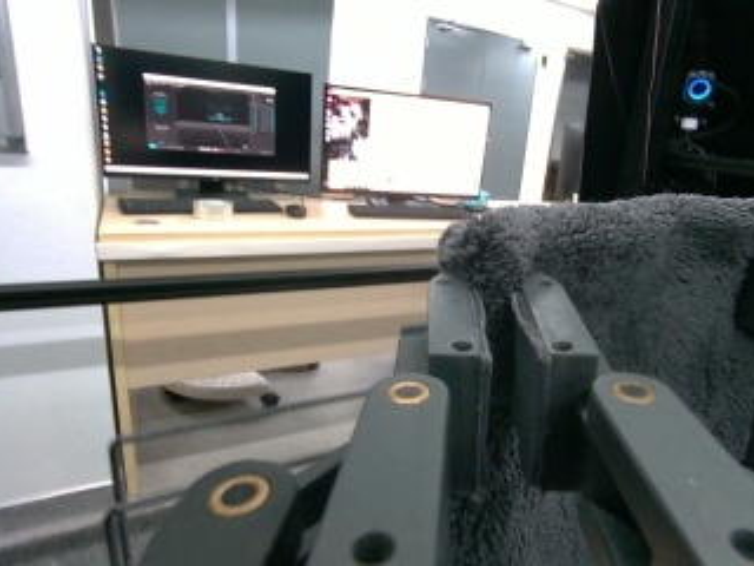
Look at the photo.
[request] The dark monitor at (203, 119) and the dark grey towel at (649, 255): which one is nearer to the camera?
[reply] dark grey towel
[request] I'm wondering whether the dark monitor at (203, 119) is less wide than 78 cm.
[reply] yes
